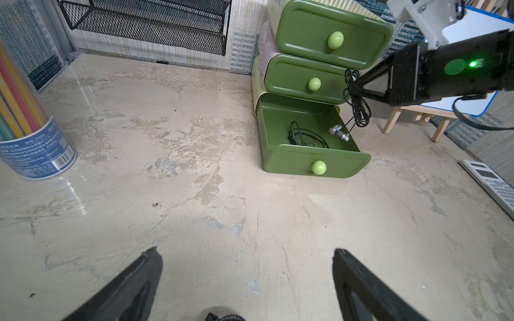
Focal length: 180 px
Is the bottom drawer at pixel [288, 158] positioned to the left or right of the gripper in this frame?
right
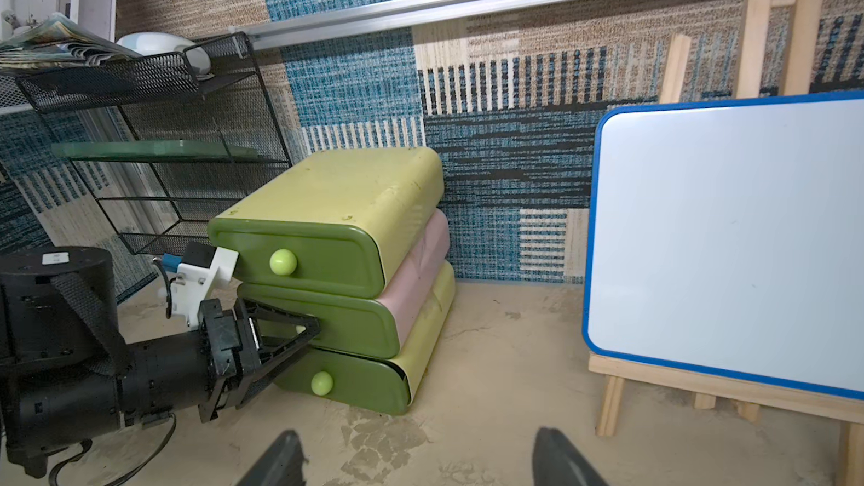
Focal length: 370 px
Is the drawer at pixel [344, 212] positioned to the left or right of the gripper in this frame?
left
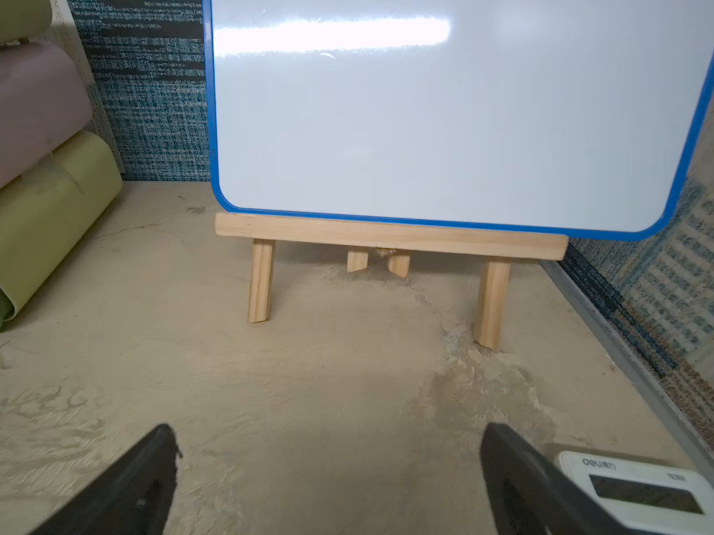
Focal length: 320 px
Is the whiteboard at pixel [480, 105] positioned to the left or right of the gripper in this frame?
right
